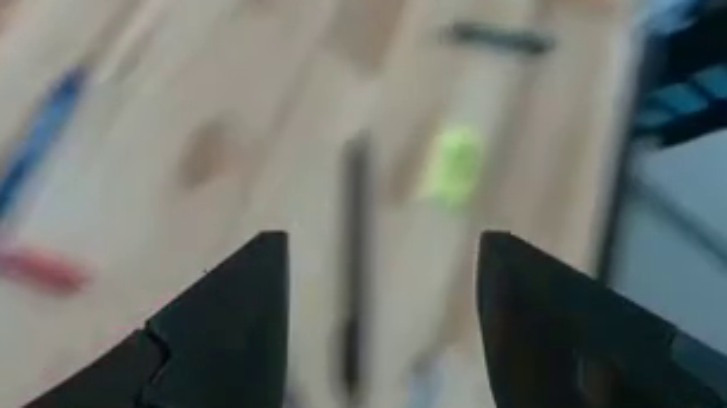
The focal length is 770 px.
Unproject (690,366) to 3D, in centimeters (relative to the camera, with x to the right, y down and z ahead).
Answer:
(2.9, 1.4, 7.0)

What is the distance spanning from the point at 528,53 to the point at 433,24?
0.265 feet

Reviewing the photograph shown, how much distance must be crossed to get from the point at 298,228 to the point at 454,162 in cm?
11.7

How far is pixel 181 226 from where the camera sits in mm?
363

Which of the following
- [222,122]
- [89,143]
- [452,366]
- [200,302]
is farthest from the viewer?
[452,366]

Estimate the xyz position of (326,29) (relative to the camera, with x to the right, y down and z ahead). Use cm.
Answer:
(-2.2, -10.1, 44.0)

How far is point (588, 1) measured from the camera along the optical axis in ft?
1.90

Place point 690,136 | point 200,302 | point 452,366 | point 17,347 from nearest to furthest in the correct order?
point 200,302
point 17,347
point 452,366
point 690,136

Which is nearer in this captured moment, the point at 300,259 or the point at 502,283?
the point at 502,283

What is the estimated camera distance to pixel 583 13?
57.2 centimetres

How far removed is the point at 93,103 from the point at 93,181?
1.51 inches

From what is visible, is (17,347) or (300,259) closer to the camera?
(17,347)

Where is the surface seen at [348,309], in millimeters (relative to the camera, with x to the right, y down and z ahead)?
(-9, 53, 400)

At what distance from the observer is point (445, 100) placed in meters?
0.47

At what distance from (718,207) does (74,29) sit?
1.96 meters

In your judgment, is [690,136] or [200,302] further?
[690,136]

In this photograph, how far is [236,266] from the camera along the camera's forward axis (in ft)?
0.31

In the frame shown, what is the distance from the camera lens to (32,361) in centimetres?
31.5

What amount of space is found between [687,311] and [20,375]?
5.842 feet

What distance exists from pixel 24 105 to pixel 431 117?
23.1 centimetres

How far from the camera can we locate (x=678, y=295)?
6.048ft

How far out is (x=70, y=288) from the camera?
33.0 cm

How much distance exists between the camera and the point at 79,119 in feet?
1.14
